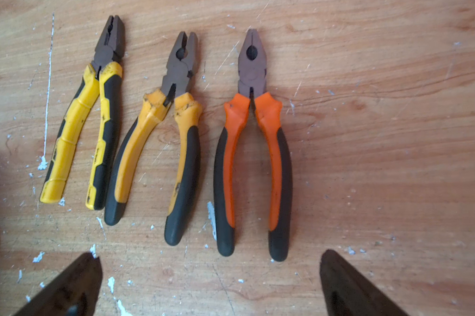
Is the long-nosed orange-and-black-handled steel pliers at (253, 92) located at the right of the gripper, in this picture? Format: JSON
Answer: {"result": true}
would 7cm of forward travel leave the gripper short of the long-nosed orange-and-black-handled steel pliers at (253, 92)
Format: JSON
Answer: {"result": true}
In the eye-in-hand camera, how far vertically is the long-nosed orange-and-black-handled steel pliers at (253, 92) from the gripper's approach line? (Unit: cm) Format: JSON Positive means down.
Answer: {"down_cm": -2.8}
